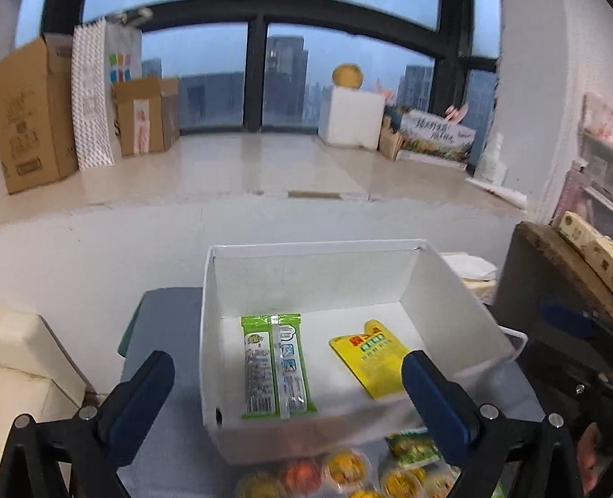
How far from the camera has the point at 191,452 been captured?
0.657ft

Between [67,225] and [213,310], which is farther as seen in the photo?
[67,225]

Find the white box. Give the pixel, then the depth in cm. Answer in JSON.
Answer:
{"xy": [313, 248], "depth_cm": 32.9}

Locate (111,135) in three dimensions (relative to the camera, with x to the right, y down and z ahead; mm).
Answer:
(-474, -295, 519)

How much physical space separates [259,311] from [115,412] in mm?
307

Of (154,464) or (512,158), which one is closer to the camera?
(154,464)

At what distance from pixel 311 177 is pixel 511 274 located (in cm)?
67.7

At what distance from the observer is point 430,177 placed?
2.118 ft

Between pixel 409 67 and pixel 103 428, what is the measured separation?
1191 millimetres

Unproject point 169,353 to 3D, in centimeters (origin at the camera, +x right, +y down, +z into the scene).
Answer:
(-17.2, 12.9, 29.9)

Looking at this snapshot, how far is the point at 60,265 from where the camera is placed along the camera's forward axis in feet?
1.260

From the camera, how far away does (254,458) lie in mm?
190

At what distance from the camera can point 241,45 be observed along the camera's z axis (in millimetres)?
712

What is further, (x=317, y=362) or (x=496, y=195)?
(x=496, y=195)

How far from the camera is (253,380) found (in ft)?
0.888

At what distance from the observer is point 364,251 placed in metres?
0.349

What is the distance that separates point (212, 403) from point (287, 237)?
1.087 feet

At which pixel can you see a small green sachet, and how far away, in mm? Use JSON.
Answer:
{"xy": [414, 445], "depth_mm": 208}

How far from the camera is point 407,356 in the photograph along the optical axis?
0.336 ft
